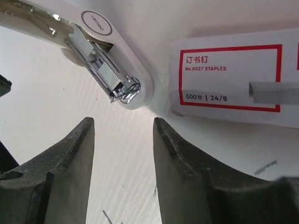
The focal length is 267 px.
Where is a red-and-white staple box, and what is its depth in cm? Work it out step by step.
Pixel: (260, 75)
Endpoints: (254, 123), (260, 32)
Apparent span = sqrt((260 - 254)**2 + (123 - 32)**2) = 91 px
Actual span ~ 3.7 cm
Distance from the camera = focal length * actual span / apparent span = 267 * 3.7 / 91 = 10.9 cm
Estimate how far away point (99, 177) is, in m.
0.20
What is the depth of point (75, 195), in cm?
8.6
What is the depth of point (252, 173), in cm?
12.8
